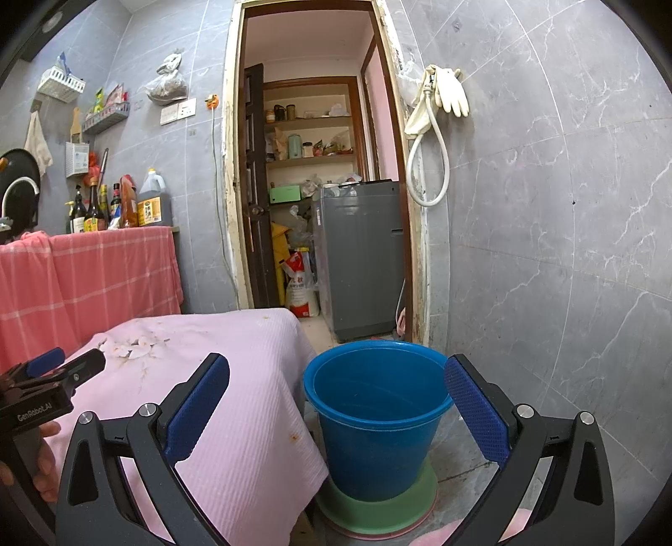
<question>How much distance separates the camera from point column 230, row 449? Answer in metres. Digits only.</question>
<answer>0.188</answer>
<question>Find the depth of point column 373, row 115. Answer in metres. Digits only.</question>
<answer>1.754</answer>
<question>Point column 528, row 192 from point column 131, row 331, distance? Answer in metres. Digits only.</question>
<answer>0.987</answer>
